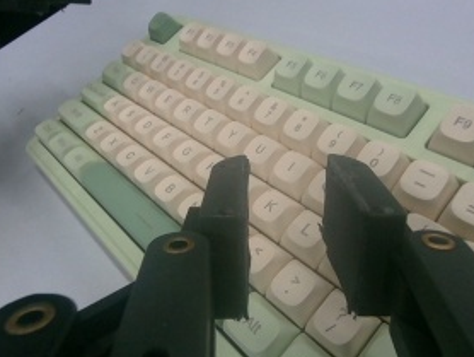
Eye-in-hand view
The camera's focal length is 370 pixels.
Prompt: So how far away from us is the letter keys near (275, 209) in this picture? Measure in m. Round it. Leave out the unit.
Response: 0.15

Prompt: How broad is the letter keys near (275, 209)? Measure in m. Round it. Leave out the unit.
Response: 0.02

